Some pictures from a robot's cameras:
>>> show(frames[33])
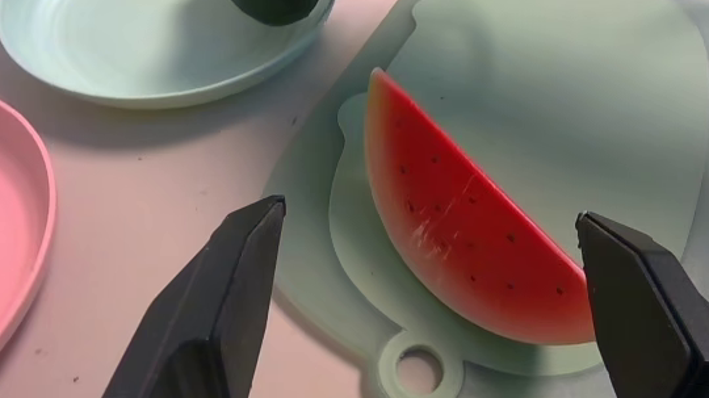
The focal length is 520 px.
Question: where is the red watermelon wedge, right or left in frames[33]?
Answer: right

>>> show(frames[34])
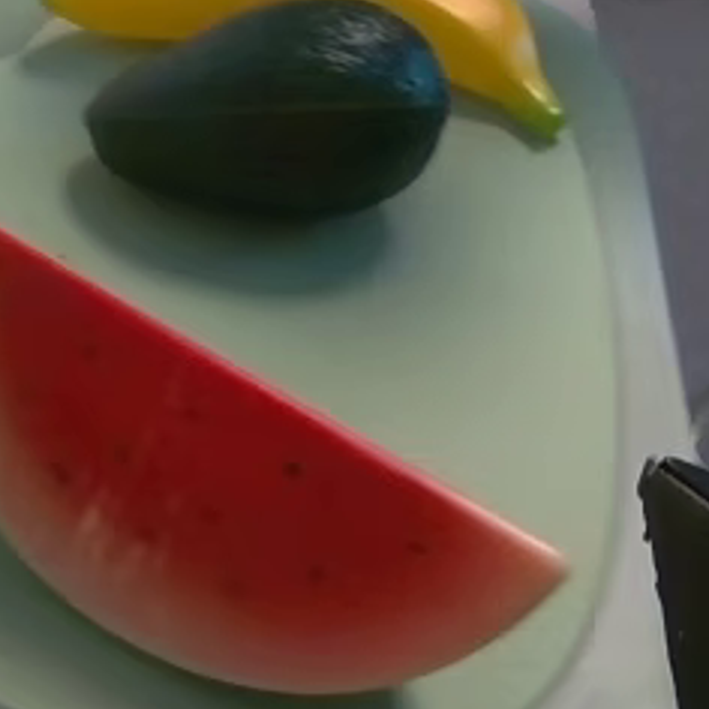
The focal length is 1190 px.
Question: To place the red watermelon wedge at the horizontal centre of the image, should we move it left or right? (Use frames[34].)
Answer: right

